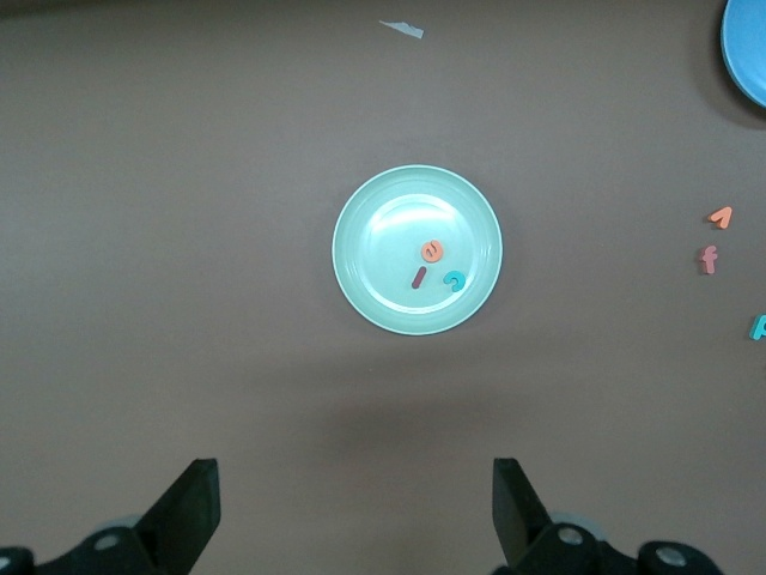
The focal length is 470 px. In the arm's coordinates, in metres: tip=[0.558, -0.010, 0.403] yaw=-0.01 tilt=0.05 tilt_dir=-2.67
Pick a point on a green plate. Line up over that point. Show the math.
Green plate: pixel (411, 206)
Where the gripper would land: (393, 307)
Gap right in the image: about 0.023 m
Gap up in the image: about 0.120 m
Image right, in the arm's axes = (cos(yaw), sin(yaw)) = (cos(-0.01), sin(-0.01)) = (1.000, -0.010)
Image up, in the arm's axes = (-sin(yaw), cos(yaw)) = (0.010, 1.000)
Move = gap right * image right + gap up * image up = 0.023 * (1.000, -0.010) + 0.120 * (0.010, 1.000) = (0.024, 0.120) m
New position = tip + move = (0.558, -0.010) + (0.024, 0.120) = (0.582, 0.110) m
Length of the move = sqrt(0.024^2 + 0.120^2) = 0.122 m
Already lined up (within 0.02 m)? 0.122 >= 0.02, so no
